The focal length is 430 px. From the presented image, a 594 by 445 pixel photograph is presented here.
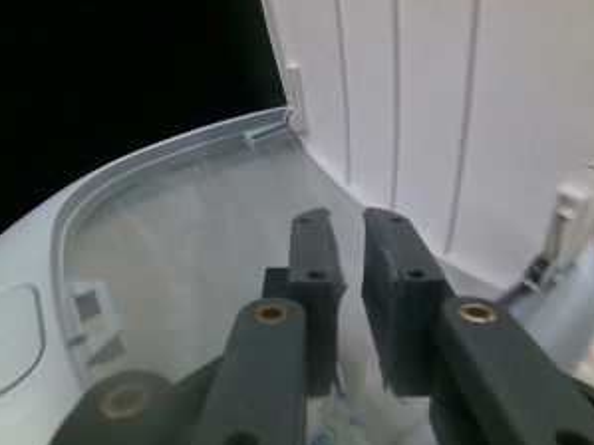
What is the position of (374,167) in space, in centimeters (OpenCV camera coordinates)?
(3.5, -2.5, 19.6)

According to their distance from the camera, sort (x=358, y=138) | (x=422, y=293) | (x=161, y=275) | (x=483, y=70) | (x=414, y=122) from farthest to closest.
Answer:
(x=161, y=275) → (x=358, y=138) → (x=414, y=122) → (x=483, y=70) → (x=422, y=293)

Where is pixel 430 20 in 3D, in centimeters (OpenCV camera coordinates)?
(4.2, -6.4, 13.4)

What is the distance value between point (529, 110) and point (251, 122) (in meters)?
0.149

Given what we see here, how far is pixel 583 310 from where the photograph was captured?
116 millimetres

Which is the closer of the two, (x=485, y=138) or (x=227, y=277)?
(x=485, y=138)

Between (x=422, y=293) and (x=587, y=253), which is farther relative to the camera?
(x=587, y=253)

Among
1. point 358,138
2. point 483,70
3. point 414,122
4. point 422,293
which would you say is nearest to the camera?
point 422,293

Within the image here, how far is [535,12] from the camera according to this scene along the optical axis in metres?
0.103

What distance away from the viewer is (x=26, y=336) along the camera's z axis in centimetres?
12.6

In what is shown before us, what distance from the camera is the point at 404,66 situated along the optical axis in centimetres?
15.3

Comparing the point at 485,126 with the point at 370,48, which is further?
the point at 370,48

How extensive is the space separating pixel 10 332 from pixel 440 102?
15.3 cm

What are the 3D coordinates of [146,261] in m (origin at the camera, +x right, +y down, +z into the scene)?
(-0.082, 0.021, 0.239)

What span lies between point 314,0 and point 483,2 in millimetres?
87

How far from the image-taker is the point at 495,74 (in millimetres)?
121

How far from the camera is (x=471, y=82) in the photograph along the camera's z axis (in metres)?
0.130

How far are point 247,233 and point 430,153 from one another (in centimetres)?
14.0

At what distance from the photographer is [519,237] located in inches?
5.43

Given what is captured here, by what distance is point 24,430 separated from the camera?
0.345 ft

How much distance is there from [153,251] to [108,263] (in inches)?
1.13

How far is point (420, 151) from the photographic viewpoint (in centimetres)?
16.5

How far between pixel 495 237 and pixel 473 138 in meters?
0.036
